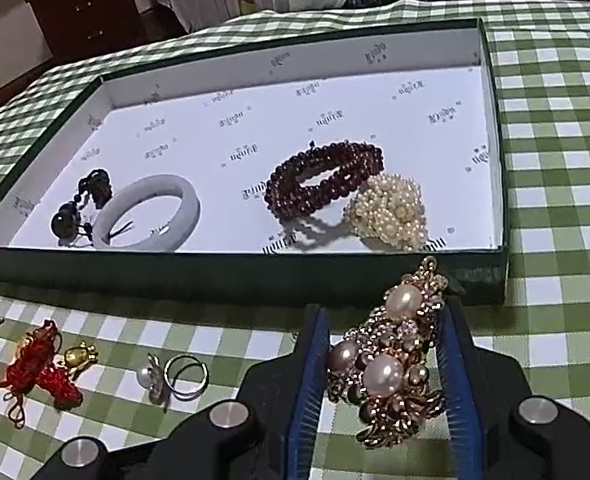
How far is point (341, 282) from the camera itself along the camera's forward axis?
0.198 metres

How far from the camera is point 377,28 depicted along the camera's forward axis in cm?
32.3

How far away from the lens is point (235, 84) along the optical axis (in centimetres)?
38.4

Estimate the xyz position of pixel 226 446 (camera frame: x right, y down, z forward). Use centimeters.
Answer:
(-1.2, 3.3, 7.5)

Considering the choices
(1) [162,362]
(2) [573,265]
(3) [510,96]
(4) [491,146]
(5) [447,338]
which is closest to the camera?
(5) [447,338]

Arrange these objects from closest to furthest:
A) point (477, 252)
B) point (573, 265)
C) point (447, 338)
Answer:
point (447, 338)
point (477, 252)
point (573, 265)

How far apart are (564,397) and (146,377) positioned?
16.2 centimetres

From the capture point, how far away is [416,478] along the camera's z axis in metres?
0.153

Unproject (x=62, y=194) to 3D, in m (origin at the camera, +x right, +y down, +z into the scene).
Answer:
(-0.178, -0.030, 0.350)

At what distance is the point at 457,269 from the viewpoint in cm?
17.6

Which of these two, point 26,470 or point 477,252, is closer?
point 477,252

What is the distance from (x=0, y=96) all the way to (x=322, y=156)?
2.620 metres

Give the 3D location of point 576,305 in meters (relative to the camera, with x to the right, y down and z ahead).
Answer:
(0.111, 0.029, 0.177)

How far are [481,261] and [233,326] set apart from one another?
4.43 inches

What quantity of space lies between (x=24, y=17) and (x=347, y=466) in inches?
105.33

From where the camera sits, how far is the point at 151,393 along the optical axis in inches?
8.18

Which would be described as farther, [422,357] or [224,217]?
[224,217]

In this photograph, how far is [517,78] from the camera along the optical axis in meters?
0.298

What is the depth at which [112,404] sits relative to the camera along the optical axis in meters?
0.209

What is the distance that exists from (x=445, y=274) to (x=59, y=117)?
339 mm

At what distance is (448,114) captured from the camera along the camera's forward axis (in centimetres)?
28.6

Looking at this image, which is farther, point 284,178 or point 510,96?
point 510,96

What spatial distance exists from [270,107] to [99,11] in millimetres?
2038
